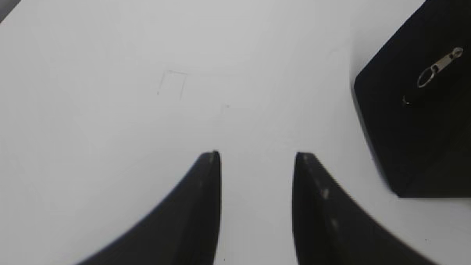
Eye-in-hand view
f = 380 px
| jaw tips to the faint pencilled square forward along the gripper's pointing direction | 287 mm |
